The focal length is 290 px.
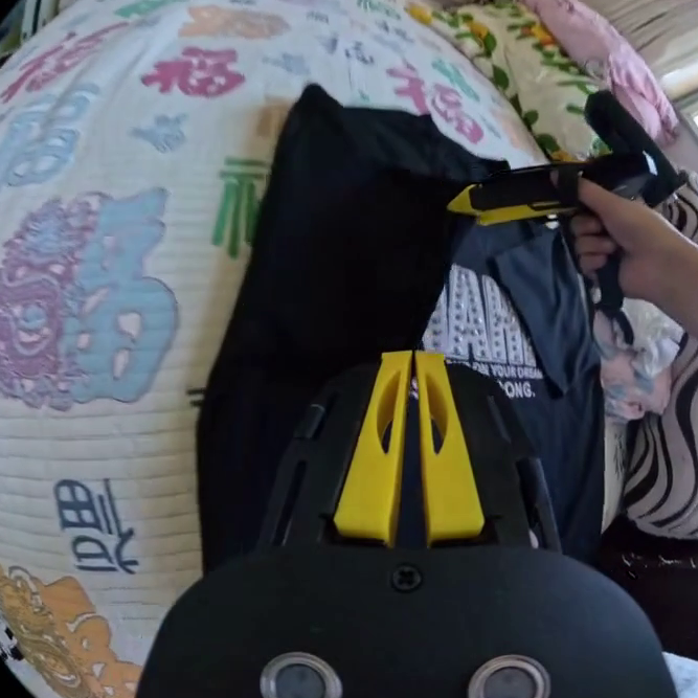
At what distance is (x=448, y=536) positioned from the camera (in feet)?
0.19

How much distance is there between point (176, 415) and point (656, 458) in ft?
2.81

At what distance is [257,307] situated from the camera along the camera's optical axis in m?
0.24

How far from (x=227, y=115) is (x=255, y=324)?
264 mm

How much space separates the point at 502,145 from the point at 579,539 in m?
0.83

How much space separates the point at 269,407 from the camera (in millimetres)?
225

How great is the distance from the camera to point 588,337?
1.377 ft

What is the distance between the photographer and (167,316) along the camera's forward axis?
0.707 ft

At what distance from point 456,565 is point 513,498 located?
25mm

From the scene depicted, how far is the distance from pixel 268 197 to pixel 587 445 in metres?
0.58

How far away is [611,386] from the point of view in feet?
1.50

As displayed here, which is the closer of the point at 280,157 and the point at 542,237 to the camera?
the point at 280,157

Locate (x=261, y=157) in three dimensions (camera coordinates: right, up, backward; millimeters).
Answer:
(-104, 201, -276)

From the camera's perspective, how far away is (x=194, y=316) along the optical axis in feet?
0.73

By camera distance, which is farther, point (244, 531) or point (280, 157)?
point (280, 157)

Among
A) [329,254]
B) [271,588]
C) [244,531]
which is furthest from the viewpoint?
[329,254]

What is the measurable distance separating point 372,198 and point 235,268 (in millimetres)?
161

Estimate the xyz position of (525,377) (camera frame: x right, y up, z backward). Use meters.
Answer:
(0.241, -0.040, -0.354)

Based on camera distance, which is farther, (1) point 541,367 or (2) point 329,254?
(1) point 541,367

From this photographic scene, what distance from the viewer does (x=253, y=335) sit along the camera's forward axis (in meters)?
0.23

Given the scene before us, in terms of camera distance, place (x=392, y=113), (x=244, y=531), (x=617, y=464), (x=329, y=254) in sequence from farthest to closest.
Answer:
(x=617, y=464), (x=392, y=113), (x=329, y=254), (x=244, y=531)

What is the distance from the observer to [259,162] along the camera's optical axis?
27.4 cm

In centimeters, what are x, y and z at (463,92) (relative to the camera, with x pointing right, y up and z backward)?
(24.5, 64.8, -53.0)
